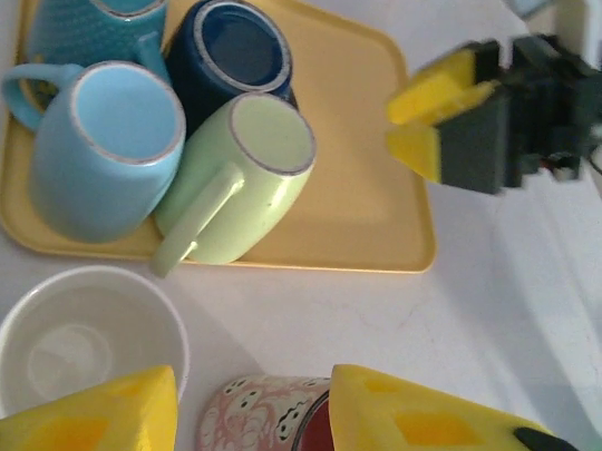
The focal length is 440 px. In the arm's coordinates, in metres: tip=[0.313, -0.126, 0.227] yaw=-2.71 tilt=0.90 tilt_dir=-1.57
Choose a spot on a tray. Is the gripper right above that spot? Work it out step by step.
Tray: pixel (360, 216)
Where the gripper would land: (95, 384)
Error right in the picture ≈ 0.221 m
Error up in the picture ≈ 0.146 m
Picture right, in the arm's axes = (cos(yaw), sin(yaw)) = (cos(-2.71), sin(-2.71)) = (-0.908, -0.418)
Picture up, in the arm's axes = (-sin(yaw), cos(yaw)) = (0.418, -0.908)
Move = error right * picture right + error up * picture up = 0.221 * (-0.908, -0.418) + 0.146 * (0.418, -0.908) = (-0.140, -0.225) m
Goal = tip + move = (0.313, -0.126) + (-0.140, -0.225) = (0.173, -0.351) m
Length of the move = sqrt((-0.140)^2 + (-0.225)^2) = 0.265 m
Lined up (within 0.02 m)? 0.265 >= 0.02, so no
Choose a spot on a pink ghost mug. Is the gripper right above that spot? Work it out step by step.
Pink ghost mug: pixel (263, 435)
Where the gripper would land: (95, 384)
Error right in the picture ≈ 0.070 m
Error up in the picture ≈ -0.025 m
Picture right, in the arm's axes = (cos(yaw), sin(yaw)) = (cos(-2.71), sin(-2.71)) = (-0.908, -0.418)
Picture up, in the arm's axes = (-sin(yaw), cos(yaw)) = (0.418, -0.908)
Move = error right * picture right + error up * picture up = 0.070 * (-0.908, -0.418) + (-0.025) * (0.418, -0.908) = (-0.074, -0.007) m
Goal = tip + move = (0.313, -0.126) + (-0.074, -0.007) = (0.239, -0.133) m
Length of the move = sqrt((-0.074)^2 + (-0.007)^2) = 0.074 m
Lined up (within 0.02 m)? 0.074 >= 0.02, so no
